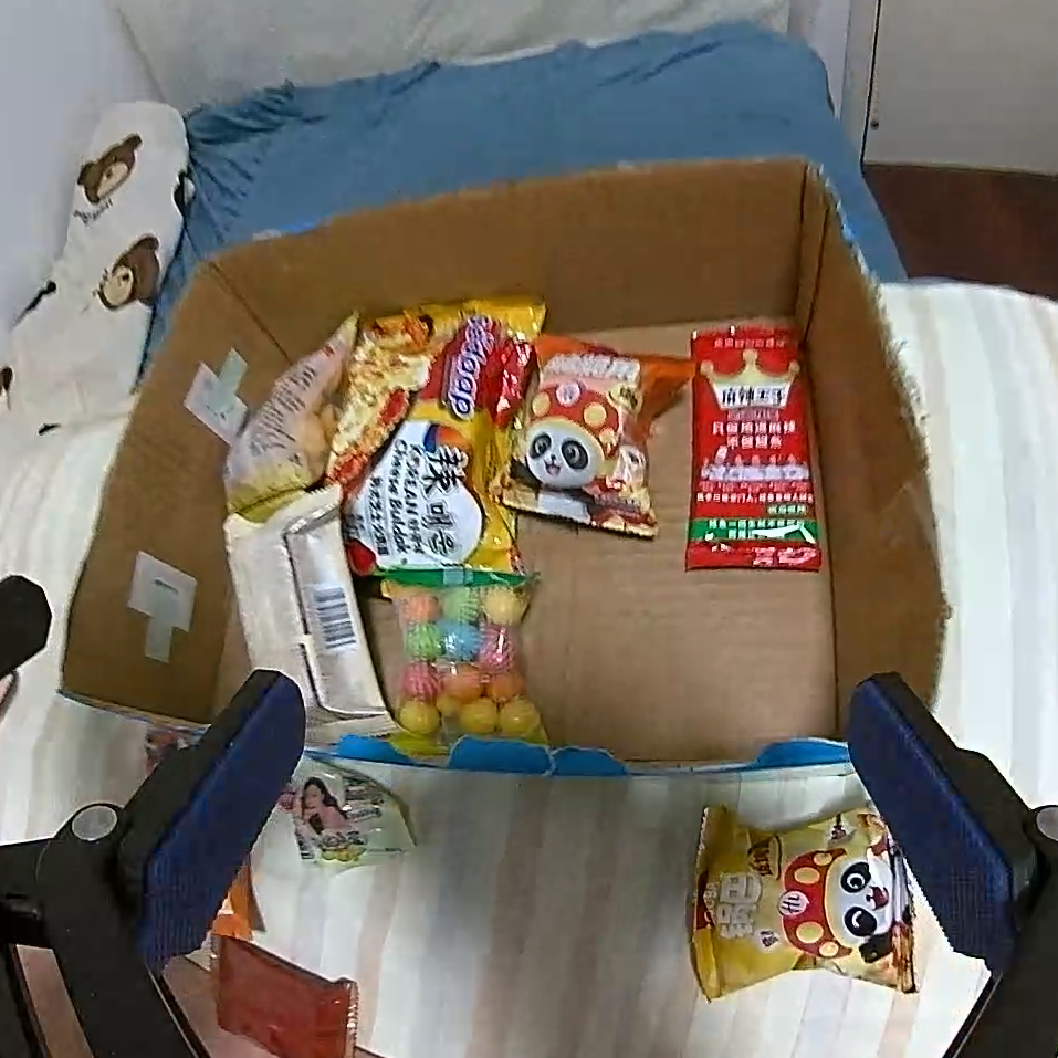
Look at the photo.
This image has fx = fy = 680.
Trimming the picture from its right side, which would disappear sooner: the yellow panda packet at (805, 899) or the noodle pack? Answer: The yellow panda packet.
If the photo were cut along a vertical line running between the yellow panda packet at (805, 899) and the noodle pack, which piece would hold the noodle pack, the left or right one? Answer: Left.
